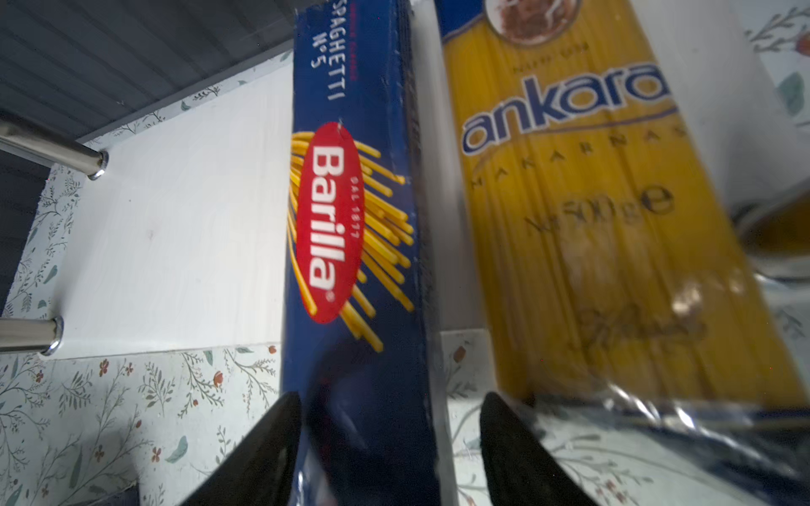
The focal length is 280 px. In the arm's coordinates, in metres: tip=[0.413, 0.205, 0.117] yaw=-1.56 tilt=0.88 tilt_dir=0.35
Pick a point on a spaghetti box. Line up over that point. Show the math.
Spaghetti box: at (355, 322)
Spot straight below the gripper: (387, 408)
Offset right in the image: about -0.010 m
Offset up in the image: about 0.026 m
Image right, in the arm's axes = (cos(yaw), sin(yaw)) = (cos(-1.56), sin(-1.56)) = (0.011, -1.000)
Image up, in the arm's axes = (-sin(yaw), cos(yaw)) = (1.000, 0.011)
Move = offset right * image right + offset up * image up = -0.010 * (0.011, -1.000) + 0.026 * (1.000, 0.011) = (0.026, 0.010) m
Target = tip + move = (0.413, 0.205) + (0.026, 0.010) = (0.439, 0.215) m
Distance to move = sqrt(0.026^2 + 0.010^2) = 0.028 m
Lined up to begin with (within 0.02 m)? 0.028 >= 0.02, so no
